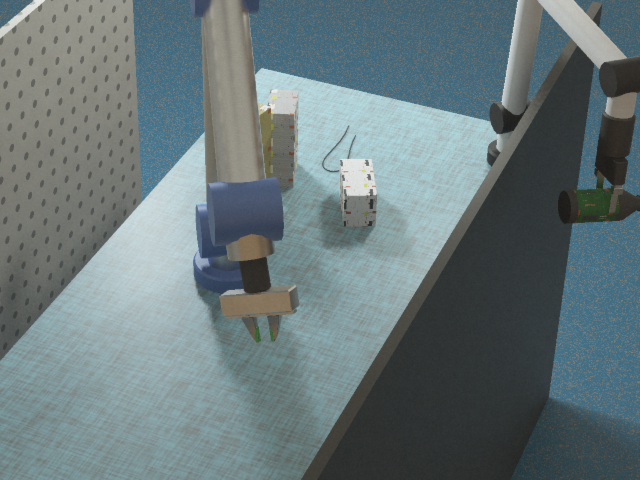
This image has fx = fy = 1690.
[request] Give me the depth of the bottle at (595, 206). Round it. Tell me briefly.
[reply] 3.1 meters or so.
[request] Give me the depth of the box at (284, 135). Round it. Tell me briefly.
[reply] 3.3 meters or so.
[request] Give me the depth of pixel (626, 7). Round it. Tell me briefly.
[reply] 5.6 meters or so.
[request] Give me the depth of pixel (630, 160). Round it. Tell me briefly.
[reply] 4.8 meters or so.
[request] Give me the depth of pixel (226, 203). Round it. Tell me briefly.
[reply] 2.6 meters or so.
